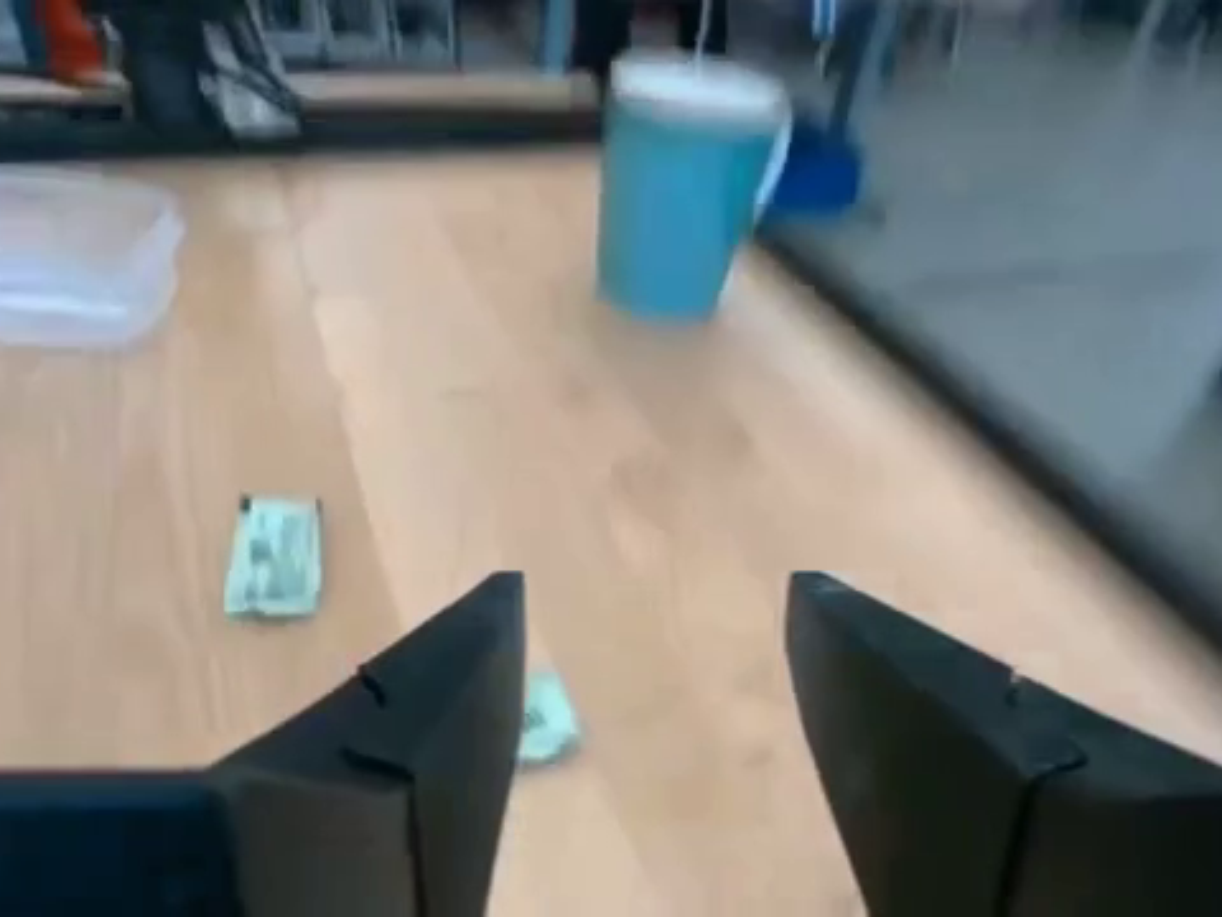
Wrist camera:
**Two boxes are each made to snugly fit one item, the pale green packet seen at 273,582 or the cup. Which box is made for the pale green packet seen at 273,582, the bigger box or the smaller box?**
The smaller box

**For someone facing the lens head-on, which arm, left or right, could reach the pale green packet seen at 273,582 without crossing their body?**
Right

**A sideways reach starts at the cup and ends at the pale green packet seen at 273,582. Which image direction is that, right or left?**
Left

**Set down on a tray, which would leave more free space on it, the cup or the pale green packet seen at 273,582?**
The pale green packet

